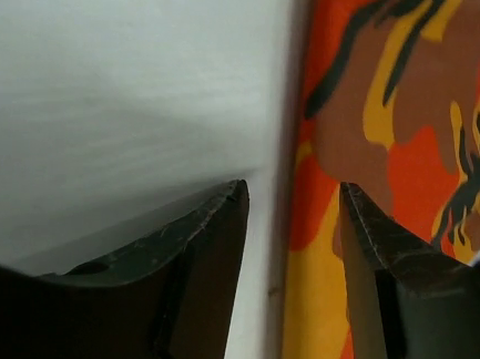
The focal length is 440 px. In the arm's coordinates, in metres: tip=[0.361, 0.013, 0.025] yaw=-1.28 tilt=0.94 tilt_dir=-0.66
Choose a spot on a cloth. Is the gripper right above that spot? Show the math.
Cloth: at (425, 62)
Spot straight below the gripper: (263, 181)
Offset right in the picture ≈ 0.098 m
Offset up in the picture ≈ 0.029 m
Picture right, in the arm's axes = (cos(yaw), sin(yaw)) = (cos(-1.28), sin(-1.28)) = (0.287, -0.958)
Picture up, in the arm's axes = (-sin(yaw), cos(yaw)) = (0.958, 0.287)
Move = offset right × picture right + offset up × picture up = 0.098 × (0.287, -0.958) + 0.029 × (0.958, 0.287) = (0.056, -0.086) m
New position = tip + move = (0.361, 0.013) + (0.056, -0.086) = (0.417, -0.073) m
Length of the move = √(0.056² + (-0.086)²) = 0.103 m
Lined up (within 0.02 m)? 0.103 ≥ 0.02, so no
